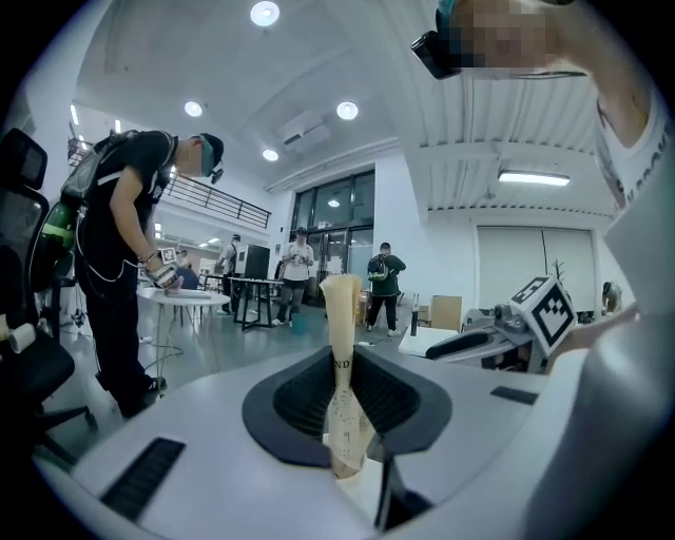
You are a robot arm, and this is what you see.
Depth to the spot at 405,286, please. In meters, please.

3.254

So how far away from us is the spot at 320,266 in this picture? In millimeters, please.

4833

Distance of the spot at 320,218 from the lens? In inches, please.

201.8

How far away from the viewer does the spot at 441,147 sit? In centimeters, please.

145.7

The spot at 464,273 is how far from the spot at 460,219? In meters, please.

1.146

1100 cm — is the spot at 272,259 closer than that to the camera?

yes

